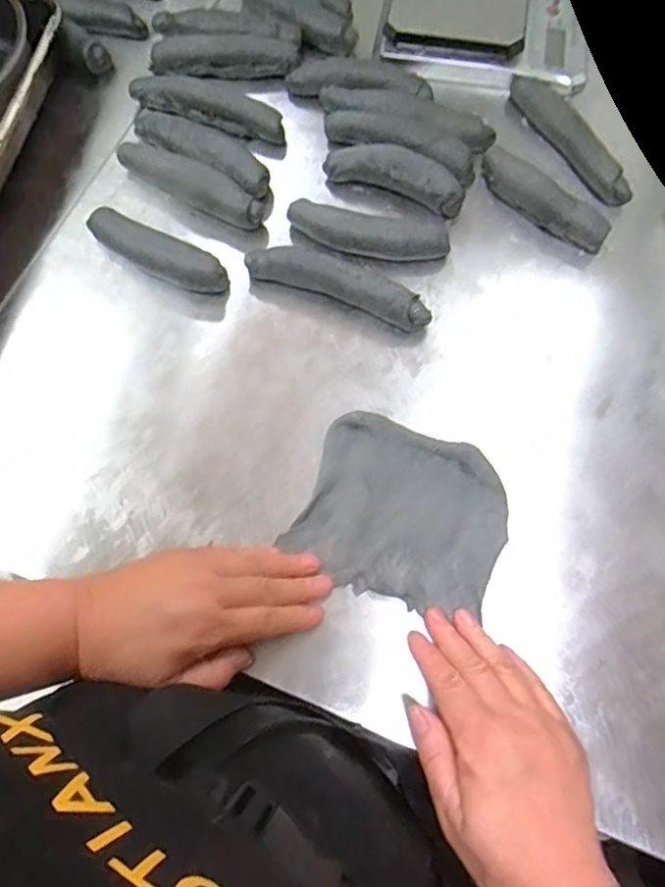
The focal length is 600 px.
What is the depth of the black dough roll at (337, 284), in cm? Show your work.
Endpoints: (247, 253), (431, 316)
Real span ≈ 15.0 cm
Apparent span = sqrt((431 - 247)^2 + (316 - 253)^2) = 194 px
Depth = focal length * real span / apparent span = 600 * 15.0 / 194 = 46.4 cm
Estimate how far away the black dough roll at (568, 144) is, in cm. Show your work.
Endpoints: (515, 75), (630, 201)
Real span ≈ 14.5 cm
Apparent span = sqrt((630 - 515)^2 + (201 - 75)^2) = 171 px
Depth = focal length * real span / apparent span = 600 * 14.5 / 171 = 50.9 cm
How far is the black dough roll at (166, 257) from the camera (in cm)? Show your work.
Endpoints: (87, 219), (229, 290)
Real span ≈ 12.5 cm
Apparent span = sqrt((229 - 87)^2 + (290 - 219)^2) = 159 px
Depth = focal length * real span / apparent span = 600 * 12.5 / 159 = 47.2 cm
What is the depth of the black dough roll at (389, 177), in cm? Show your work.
Endpoints: (327, 153), (465, 196)
Real span ≈ 12.0 cm
Apparent span = sqrt((465 - 327)^2 + (196 - 153)^2) = 145 px
Depth = focal length * real span / apparent span = 600 * 12.0 / 145 = 49.7 cm
